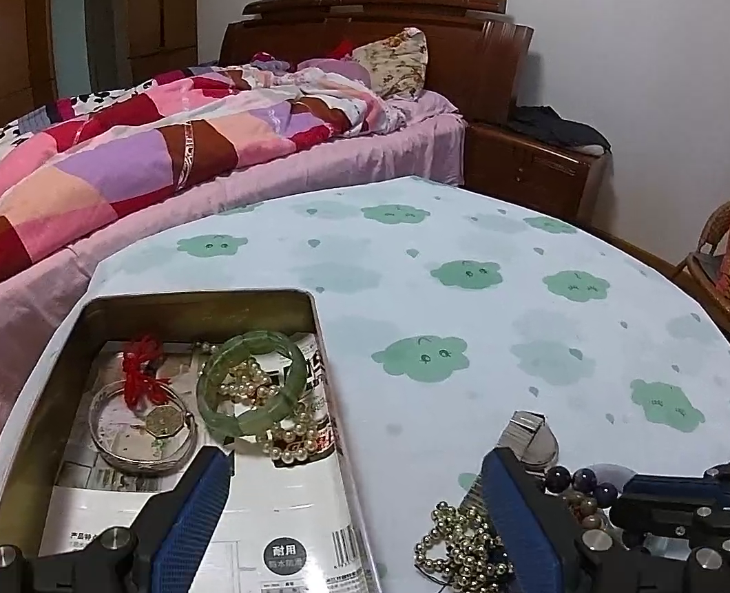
Q1. i need the depth for the spot at pixel (442, 228)
Measure in m. No need to be exact.
A1. 0.43 m.

Q2. what is distance of the spot at pixel (43, 560) to the camera
Measure in m. No need to be exact.
A2. 0.06 m.

Q3. Where along the depth axis is the spot at pixel (563, 518), counting from the camera? Measure in m. No need to be exact.
A3. 0.08 m.

Q4. The spot at pixel (298, 47) is how far from the spot at pixel (563, 518)? Measure in m. No need to be exact.
A4. 2.52 m.

Q5. what depth is the spot at pixel (643, 170) at
Measure in m. No need to be exact.
A5. 1.51 m.

Q6. between the spot at pixel (340, 321) and the spot at pixel (298, 47) which is further from camera
A6. The spot at pixel (298, 47).

Q7. i need the depth for the spot at pixel (667, 429)
Measure in m. No need to be exact.
A7. 0.22 m.

